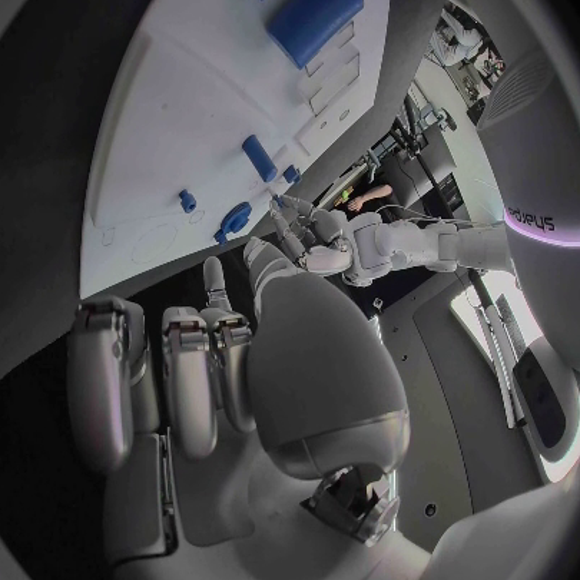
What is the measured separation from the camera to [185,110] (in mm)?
84

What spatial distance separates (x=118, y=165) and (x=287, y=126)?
18.8 cm

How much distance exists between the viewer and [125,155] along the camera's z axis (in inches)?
2.84

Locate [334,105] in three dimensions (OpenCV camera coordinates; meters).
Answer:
(0.064, -0.195, 0.208)

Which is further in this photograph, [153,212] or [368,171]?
[368,171]

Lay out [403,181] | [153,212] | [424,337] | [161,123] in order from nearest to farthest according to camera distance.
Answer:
[161,123]
[153,212]
[403,181]
[424,337]

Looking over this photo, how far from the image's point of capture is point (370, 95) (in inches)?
10.11

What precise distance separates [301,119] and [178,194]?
17.0 centimetres

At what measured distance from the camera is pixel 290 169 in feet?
0.949

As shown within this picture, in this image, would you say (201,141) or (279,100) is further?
(279,100)

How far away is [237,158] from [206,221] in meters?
0.109

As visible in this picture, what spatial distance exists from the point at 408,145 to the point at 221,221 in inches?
37.08

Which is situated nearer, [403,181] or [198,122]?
[198,122]

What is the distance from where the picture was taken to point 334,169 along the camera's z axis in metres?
0.593

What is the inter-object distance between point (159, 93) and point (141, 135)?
0.073ft

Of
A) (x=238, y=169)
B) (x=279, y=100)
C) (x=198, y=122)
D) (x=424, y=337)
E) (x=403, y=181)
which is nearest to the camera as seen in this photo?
(x=198, y=122)

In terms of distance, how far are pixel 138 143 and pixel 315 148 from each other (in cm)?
30.7

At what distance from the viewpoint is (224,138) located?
12.9cm

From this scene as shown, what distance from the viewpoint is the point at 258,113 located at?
0.447 feet

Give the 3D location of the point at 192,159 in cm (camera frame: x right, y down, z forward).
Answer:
(-7.3, -8.1, 12.2)

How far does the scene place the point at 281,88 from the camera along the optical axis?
0.138 m

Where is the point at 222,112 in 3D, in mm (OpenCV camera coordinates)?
(-45, -101, 107)

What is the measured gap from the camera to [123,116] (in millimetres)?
56
